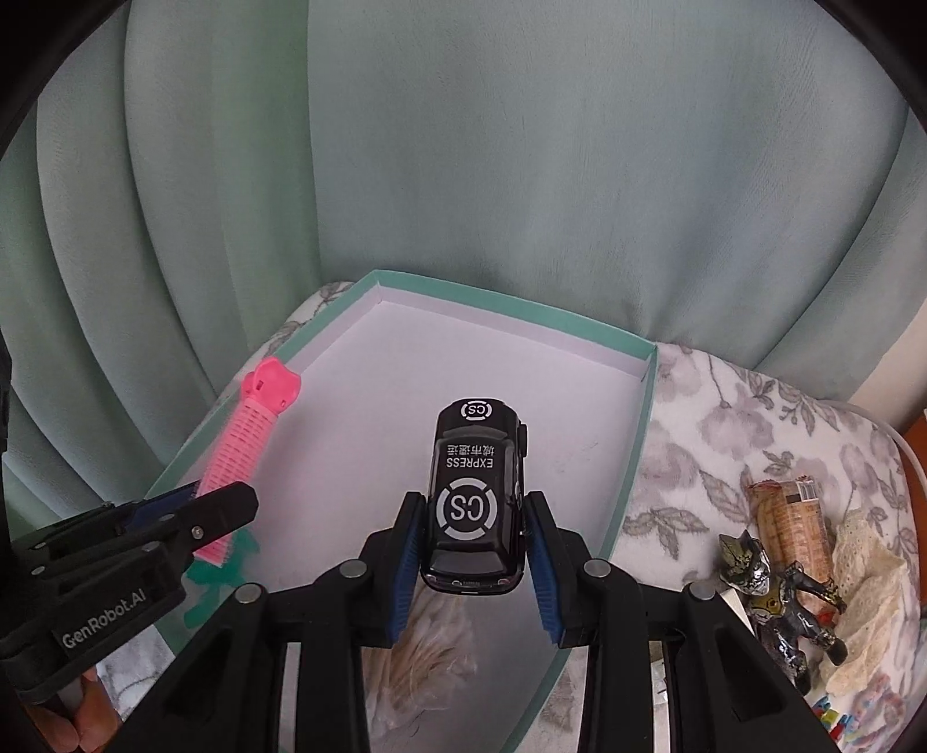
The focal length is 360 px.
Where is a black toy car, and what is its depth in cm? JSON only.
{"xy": [474, 534], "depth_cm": 9.3}
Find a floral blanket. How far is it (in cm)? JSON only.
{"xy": [729, 427], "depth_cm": 19.5}
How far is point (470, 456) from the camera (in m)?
0.109
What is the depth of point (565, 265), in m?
0.226
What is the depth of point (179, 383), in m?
0.195
